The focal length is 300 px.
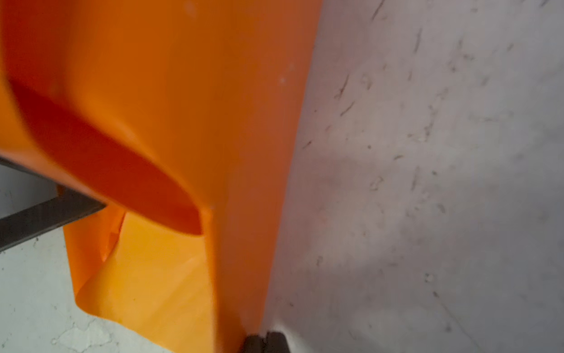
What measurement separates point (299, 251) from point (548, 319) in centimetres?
7.1

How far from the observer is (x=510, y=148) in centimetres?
9.3

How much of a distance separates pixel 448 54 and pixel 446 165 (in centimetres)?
3.2

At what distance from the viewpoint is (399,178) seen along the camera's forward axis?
0.334ft

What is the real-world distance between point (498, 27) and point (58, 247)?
0.659ft

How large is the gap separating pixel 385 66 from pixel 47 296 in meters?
0.187

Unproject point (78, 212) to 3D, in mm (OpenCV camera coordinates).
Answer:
(-88, 15, 125)

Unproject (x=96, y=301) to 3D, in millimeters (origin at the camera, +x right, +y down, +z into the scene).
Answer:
(-86, 54, 135)

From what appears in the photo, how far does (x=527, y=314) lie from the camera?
9.1cm

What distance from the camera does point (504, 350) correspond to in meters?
0.092

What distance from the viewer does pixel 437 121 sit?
9.9 centimetres

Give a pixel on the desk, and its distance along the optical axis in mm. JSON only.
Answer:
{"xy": [492, 194], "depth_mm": 94}

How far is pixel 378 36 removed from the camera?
105mm

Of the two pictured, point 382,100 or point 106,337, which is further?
point 106,337

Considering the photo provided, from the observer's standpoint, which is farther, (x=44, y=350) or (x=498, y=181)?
(x=44, y=350)

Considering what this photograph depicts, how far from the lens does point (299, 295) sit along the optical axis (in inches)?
4.34

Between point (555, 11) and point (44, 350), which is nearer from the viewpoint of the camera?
point (555, 11)

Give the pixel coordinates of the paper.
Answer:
(163,30)

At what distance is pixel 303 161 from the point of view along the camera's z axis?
0.112 metres
